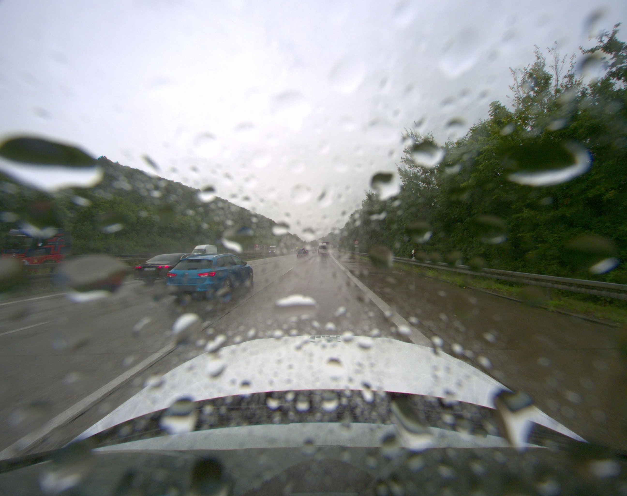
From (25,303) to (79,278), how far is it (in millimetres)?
5699

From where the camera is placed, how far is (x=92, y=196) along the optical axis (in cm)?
4022

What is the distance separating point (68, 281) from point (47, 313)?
684cm

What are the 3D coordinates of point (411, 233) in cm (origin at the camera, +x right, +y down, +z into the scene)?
(990, -139, 2479)

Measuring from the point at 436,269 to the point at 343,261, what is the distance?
104 ft

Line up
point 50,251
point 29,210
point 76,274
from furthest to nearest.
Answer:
point 29,210 > point 50,251 > point 76,274

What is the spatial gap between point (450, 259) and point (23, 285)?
2383 cm

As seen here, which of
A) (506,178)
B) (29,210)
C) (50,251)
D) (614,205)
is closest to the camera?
(614,205)

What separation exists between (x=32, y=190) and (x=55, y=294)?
3782 centimetres

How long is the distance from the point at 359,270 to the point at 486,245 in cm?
3134

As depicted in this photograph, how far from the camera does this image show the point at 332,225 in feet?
146

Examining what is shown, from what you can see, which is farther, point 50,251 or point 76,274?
point 50,251

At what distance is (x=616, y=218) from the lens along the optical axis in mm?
7933

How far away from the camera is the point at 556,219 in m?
9.97

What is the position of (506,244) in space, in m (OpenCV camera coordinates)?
(9.69, -0.10, 12.04)

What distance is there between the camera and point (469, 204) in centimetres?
1561

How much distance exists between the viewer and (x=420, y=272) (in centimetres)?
1271

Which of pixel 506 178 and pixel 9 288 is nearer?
pixel 9 288

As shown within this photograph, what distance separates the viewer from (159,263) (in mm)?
5923

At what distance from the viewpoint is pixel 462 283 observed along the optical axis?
870cm

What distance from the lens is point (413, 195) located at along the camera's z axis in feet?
62.2

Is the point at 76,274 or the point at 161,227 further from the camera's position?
the point at 161,227

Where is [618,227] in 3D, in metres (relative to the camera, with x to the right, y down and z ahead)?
(9.17, -0.57, 7.15)
